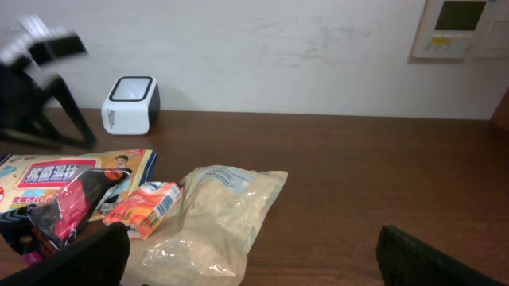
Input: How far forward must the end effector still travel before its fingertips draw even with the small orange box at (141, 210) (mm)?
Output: Approx. 149 millimetres
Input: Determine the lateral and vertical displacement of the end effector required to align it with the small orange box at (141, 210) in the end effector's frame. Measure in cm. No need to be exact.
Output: Left 12 centimetres, down 11 centimetres
